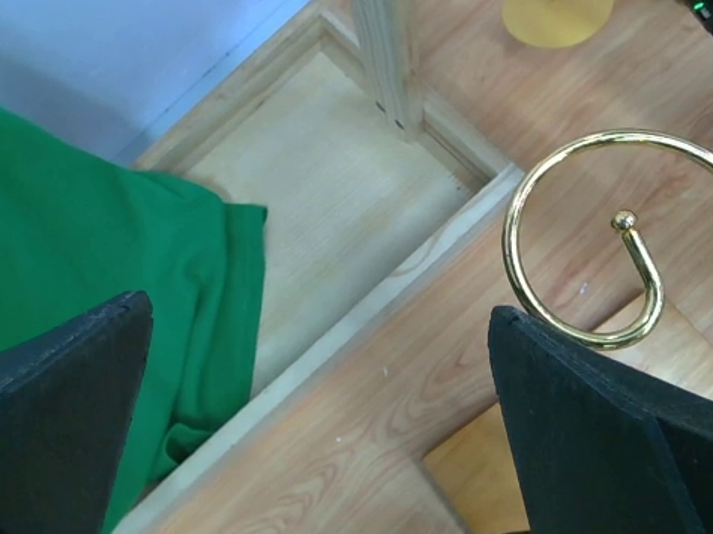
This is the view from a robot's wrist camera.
Find the depth of the surface at <688, 315>.
A. 11in
B. 18in
C. 6in
B
what is distance between the surface at <50, 383> and the surface at <38, 146>
A. 13in
B. 7in
C. 24in
A
How far away from the viewer does the surface at <50, 383> sit?
A. 4in
B. 8in
A
What's the length of the vector from the surface at <688, 315> to the surface at <296, 30>?
A. 60in
B. 15in
C. 24in
D. 38in
B
Check the photo: how much farther is the surface at <296, 30> than the surface at <96, 333>?
A. 27in
B. 15in
C. 50in
D. 91in
B
From the camera, how far is the surface at <248, 99>?
A. 20in
B. 29in
C. 10in
D. 14in
A
How far back from the lens is the surface at <38, 146>?
A. 10in
B. 20in
C. 14in
C
